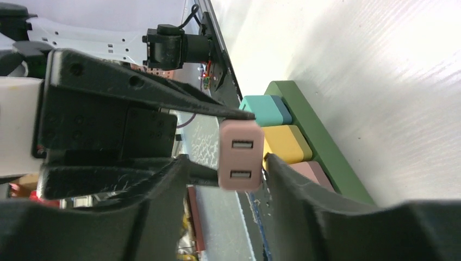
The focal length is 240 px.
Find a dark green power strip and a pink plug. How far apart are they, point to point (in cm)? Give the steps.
Dark green power strip: pixel (348, 186), depth ≈ 21.0 cm
Pink plug: pixel (241, 132), depth ≈ 13.3 cm
Gap across the image ≈ 11.1 cm
Depth gap = 21.0 − 13.3 = 7.7 cm
Straight-line distance = √(gap across the image² + depth gap²) = √(11.1² + 7.7²) = 13.5 cm
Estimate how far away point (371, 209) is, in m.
0.063
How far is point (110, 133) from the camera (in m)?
0.165
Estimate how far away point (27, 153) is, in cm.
14.0
